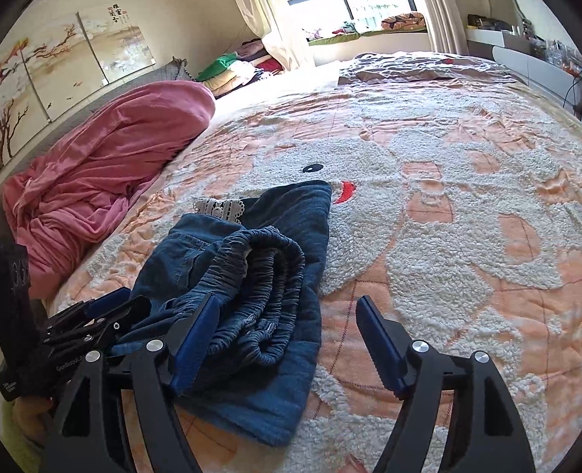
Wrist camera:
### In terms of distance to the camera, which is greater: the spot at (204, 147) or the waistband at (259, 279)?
The spot at (204, 147)

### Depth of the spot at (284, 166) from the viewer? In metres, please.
0.348 m

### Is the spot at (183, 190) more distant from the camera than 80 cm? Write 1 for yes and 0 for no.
0

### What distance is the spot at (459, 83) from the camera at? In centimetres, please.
40.5 cm

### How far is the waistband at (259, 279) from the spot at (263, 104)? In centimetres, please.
82.2 cm

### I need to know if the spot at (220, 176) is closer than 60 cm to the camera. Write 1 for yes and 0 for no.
1

